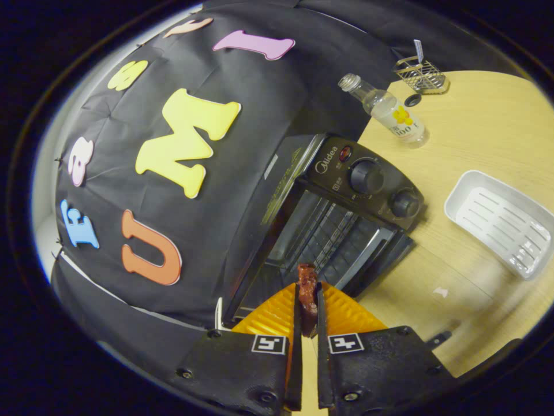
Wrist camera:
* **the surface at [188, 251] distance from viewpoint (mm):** 610
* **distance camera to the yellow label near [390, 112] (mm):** 220
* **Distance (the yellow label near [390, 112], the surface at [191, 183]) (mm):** 577
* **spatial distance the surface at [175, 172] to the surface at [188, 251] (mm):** 315
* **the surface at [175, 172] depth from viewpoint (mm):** 545
